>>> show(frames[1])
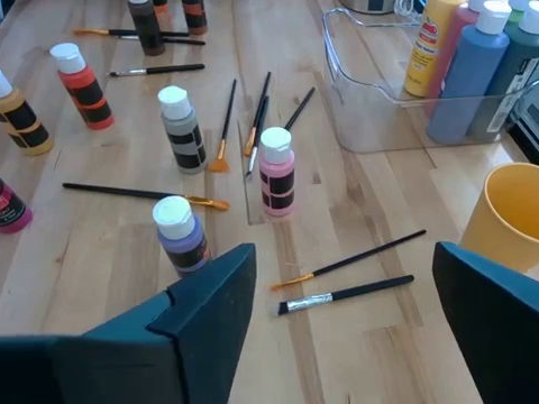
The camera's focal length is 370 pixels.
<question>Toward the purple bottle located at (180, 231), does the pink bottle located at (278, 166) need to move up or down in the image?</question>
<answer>down</answer>
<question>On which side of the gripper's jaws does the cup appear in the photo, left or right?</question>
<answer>right</answer>
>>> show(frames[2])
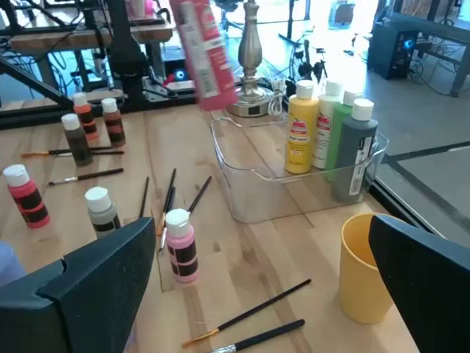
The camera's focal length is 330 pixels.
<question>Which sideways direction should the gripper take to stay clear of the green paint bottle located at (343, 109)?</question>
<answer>left</answer>
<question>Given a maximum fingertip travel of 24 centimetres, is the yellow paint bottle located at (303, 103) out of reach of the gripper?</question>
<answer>yep</answer>
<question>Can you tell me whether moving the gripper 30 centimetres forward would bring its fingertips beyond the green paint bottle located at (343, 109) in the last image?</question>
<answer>nope</answer>
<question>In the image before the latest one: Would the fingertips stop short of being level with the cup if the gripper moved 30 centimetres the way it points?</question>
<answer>nope</answer>
